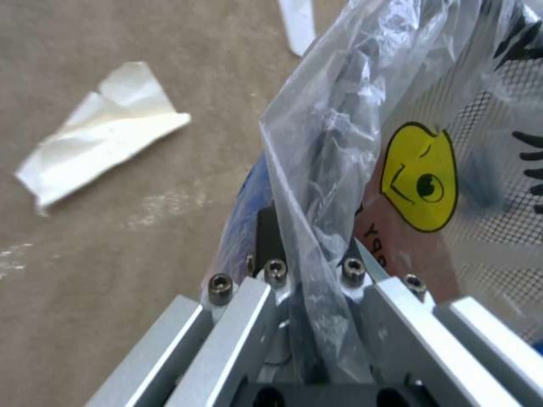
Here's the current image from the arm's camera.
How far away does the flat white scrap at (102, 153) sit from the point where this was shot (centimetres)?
It's 44.7 cm away.
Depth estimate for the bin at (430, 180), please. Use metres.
The depth is 0.185 m.
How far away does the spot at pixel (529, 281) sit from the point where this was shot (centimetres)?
Approximately 17.0 cm.
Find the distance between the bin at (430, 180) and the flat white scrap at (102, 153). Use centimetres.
46.5 cm
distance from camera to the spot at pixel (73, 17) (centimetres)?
Depth: 57.0 cm.
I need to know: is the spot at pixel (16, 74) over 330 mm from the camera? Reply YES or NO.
YES
